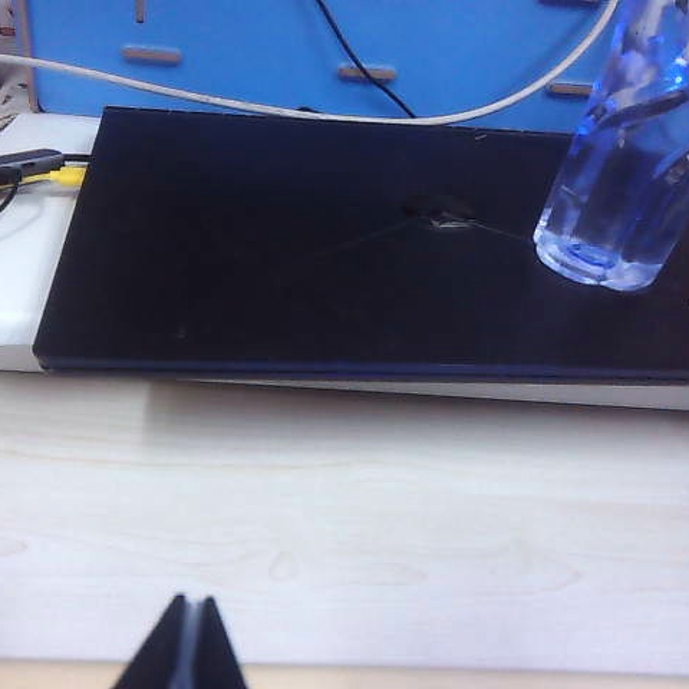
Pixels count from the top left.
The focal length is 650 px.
The gap from the gripper tips to the bottle is around 10 inches.
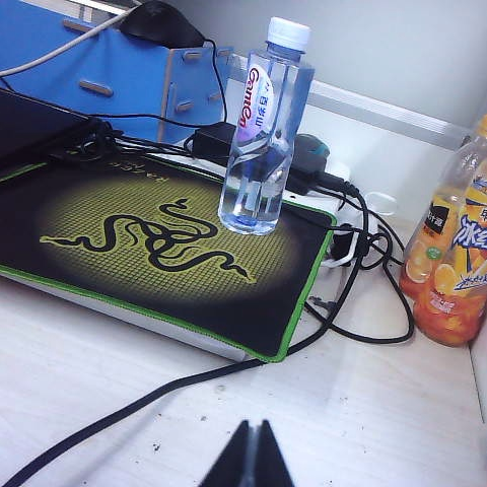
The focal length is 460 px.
The gap from the gripper tips to the bottle @ (278,80) is around 12 inches.
